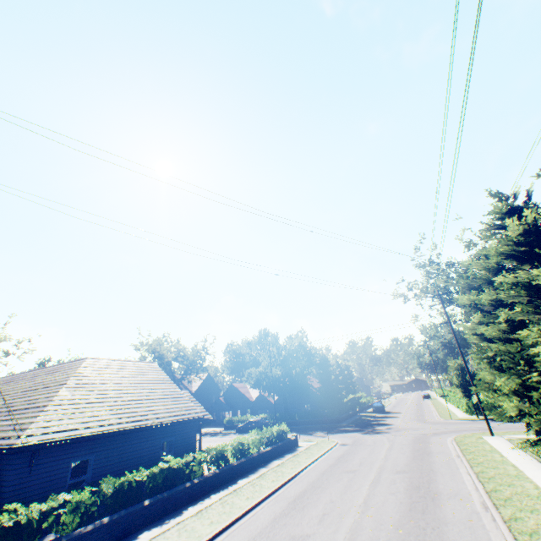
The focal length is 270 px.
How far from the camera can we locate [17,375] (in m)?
21.0

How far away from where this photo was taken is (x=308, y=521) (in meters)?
9.85

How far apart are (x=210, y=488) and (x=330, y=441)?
13.9 m

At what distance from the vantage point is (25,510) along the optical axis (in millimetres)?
8398

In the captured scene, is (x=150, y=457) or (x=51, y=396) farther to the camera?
(x=150, y=457)

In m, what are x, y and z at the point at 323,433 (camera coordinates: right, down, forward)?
(5.98, 18.43, 30.64)

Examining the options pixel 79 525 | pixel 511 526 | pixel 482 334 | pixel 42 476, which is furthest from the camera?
pixel 482 334

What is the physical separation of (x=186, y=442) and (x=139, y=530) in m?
7.10

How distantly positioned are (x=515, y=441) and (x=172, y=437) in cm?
2252

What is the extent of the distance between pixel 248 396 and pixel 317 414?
803 inches

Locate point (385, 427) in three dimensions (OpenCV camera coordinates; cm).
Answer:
(1285, 1746, 3012)

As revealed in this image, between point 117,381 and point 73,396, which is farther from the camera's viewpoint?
point 117,381

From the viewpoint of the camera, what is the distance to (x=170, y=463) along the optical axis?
13.2m

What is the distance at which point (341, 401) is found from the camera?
4106 centimetres

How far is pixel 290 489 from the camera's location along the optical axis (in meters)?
13.4

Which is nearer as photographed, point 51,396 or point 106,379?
point 51,396

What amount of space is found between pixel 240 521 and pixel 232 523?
0.40m

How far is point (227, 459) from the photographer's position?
17.0 meters

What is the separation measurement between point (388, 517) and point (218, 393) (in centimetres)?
6638

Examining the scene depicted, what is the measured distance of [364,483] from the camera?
13258 mm

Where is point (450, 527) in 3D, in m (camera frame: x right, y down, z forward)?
(5.70, 8.11, 8.55)

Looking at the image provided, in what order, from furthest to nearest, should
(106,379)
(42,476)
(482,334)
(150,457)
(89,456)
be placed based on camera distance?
(482,334) > (106,379) > (150,457) > (89,456) > (42,476)

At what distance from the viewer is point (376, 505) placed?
34.7 ft
